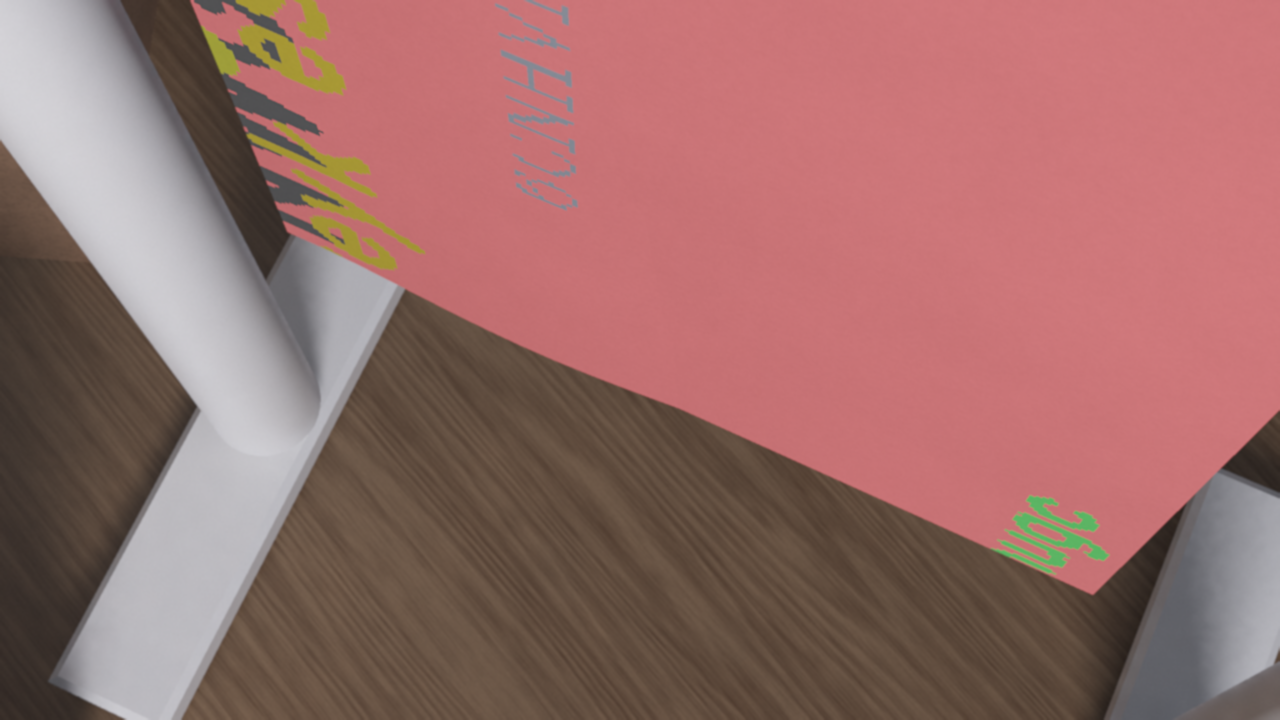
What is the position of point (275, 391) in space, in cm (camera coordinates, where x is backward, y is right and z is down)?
(-44.5, -8.0, 0.7)

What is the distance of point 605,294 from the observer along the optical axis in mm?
235

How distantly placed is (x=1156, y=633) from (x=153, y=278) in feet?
0.80

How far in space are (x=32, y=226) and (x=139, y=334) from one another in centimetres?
3.7

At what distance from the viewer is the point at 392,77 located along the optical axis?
0.20 meters

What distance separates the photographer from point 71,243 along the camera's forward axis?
49.7cm

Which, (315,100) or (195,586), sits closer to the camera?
(315,100)

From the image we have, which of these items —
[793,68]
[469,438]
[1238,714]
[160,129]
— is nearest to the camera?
[793,68]

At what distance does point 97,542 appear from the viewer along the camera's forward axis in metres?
0.49

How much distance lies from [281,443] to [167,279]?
114 mm

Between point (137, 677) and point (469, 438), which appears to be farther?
point (469, 438)

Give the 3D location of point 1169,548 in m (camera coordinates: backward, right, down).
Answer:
(-0.484, 0.127, 0.045)

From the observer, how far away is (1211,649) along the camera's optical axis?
1.532 feet

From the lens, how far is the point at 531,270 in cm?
23.9

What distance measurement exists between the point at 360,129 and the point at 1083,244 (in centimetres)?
8.7

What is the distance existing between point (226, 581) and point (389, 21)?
30.0 centimetres

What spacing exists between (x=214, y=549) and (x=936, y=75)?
1.137 feet

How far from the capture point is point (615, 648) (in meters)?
0.48

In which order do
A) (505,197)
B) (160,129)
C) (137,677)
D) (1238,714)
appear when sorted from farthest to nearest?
(137,677) > (1238,714) > (160,129) > (505,197)

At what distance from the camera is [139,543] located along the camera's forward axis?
475 millimetres

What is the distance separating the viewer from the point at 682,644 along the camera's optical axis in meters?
0.48

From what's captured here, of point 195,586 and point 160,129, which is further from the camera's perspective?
point 195,586

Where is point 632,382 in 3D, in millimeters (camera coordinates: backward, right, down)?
(-262, -1, 3)
